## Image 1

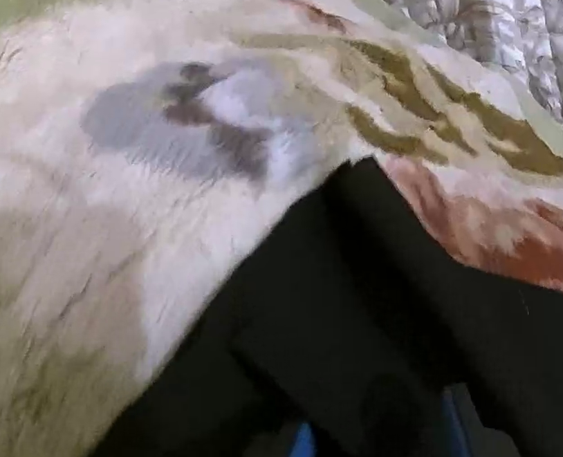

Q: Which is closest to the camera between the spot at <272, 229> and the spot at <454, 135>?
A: the spot at <272, 229>
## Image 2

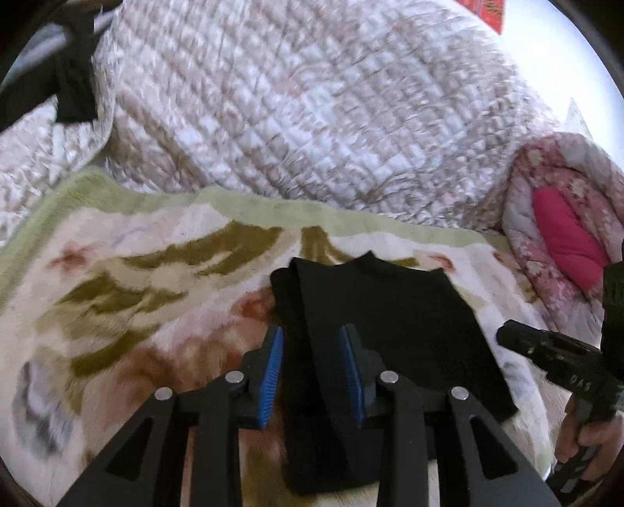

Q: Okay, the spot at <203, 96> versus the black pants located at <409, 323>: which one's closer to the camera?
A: the black pants located at <409, 323>
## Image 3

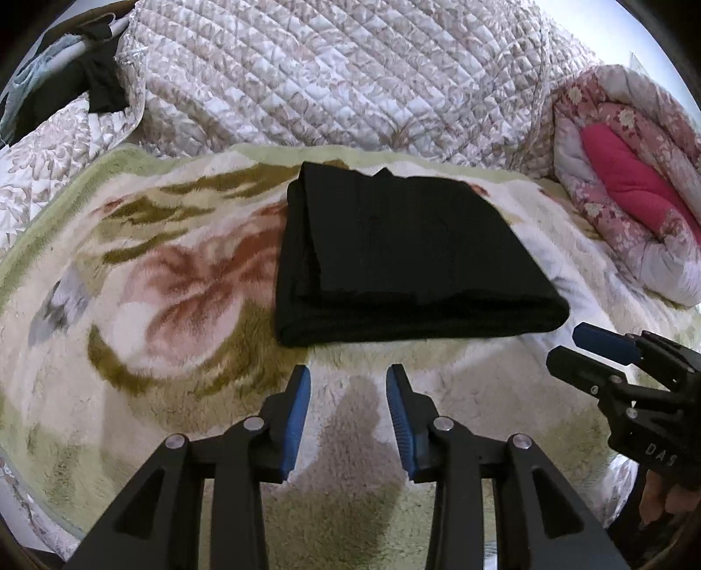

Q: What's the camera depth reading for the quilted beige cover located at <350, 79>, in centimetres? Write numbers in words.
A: thirty-three centimetres
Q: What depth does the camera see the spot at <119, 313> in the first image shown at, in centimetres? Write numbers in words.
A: ten centimetres
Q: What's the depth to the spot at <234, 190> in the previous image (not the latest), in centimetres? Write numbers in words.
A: thirty-two centimetres
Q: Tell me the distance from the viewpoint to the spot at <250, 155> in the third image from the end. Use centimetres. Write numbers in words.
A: fourteen centimetres
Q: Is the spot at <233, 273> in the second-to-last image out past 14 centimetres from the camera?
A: yes
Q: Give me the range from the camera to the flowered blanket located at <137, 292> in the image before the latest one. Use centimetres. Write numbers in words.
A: seventeen centimetres
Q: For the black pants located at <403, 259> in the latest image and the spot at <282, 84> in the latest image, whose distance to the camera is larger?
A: the spot at <282, 84> in the latest image
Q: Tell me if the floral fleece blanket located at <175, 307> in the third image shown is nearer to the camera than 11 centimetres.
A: no
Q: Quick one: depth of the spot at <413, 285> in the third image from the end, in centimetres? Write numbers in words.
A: thirteen centimetres
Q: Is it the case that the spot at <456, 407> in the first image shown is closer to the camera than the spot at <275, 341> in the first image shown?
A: yes
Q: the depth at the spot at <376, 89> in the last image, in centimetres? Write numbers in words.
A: thirty-four centimetres
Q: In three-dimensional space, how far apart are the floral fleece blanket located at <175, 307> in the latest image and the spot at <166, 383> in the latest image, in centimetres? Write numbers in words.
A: seven centimetres
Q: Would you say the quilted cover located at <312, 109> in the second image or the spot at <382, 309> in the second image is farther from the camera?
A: the quilted cover located at <312, 109> in the second image
